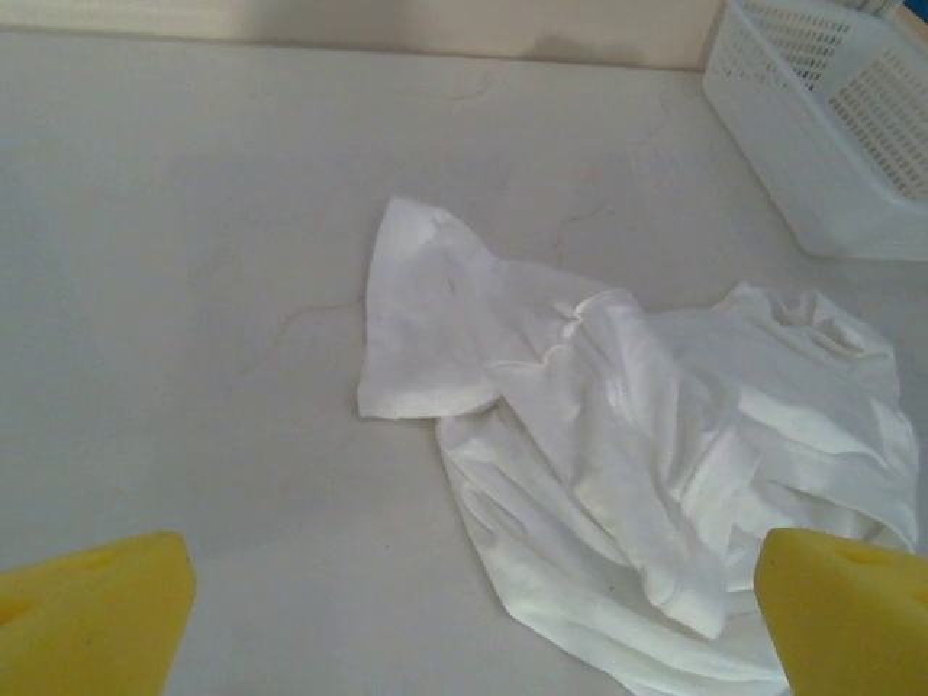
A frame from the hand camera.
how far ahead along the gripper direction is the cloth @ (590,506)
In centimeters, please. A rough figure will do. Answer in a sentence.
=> In the pointing direction, the distance still to close between the jaws and the cloth @ (590,506) is 18 cm.
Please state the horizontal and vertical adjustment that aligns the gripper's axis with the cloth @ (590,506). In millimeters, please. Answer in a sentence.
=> To line the gripper up with the cloth @ (590,506) in its own frame, it should move 68 mm to the right and 146 mm down.
